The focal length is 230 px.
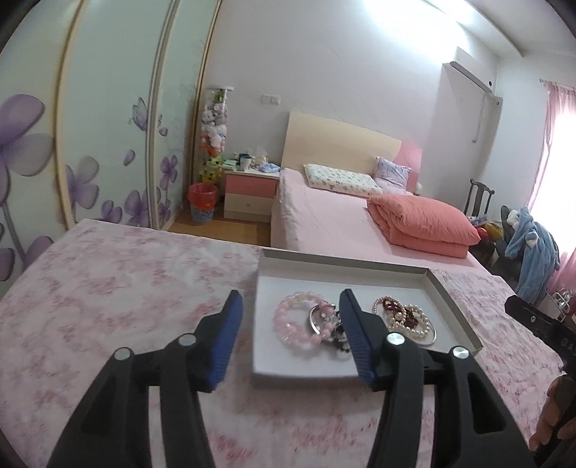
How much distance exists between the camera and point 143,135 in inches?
44.50

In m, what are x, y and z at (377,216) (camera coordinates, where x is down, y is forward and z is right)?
(-0.120, 1.491, 0.608)

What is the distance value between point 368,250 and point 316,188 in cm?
85.4

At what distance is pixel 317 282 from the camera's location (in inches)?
14.22

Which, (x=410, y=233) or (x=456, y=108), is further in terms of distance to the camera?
(x=456, y=108)

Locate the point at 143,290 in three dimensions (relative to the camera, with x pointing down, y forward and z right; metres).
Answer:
(0.077, 0.271, -0.203)

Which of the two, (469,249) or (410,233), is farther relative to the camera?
(469,249)

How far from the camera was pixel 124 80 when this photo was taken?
29.34 inches

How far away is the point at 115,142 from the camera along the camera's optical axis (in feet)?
2.820

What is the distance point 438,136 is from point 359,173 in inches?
46.04

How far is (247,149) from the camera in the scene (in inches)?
84.14

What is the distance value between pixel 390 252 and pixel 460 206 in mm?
2382

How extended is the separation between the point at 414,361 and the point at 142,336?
10.65 inches

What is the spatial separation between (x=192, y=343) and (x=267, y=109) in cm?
226.3

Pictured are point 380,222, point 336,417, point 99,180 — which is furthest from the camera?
point 380,222

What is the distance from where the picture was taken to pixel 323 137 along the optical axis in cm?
207.1

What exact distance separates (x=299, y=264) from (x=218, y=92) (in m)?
1.979

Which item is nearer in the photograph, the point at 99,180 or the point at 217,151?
the point at 99,180

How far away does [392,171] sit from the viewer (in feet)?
6.934

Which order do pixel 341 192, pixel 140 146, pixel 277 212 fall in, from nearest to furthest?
pixel 140 146 → pixel 277 212 → pixel 341 192

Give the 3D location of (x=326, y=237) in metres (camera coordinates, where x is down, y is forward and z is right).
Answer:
(0.017, 1.183, 0.199)

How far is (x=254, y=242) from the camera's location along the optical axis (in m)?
1.839

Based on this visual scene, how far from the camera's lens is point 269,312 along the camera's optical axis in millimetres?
290
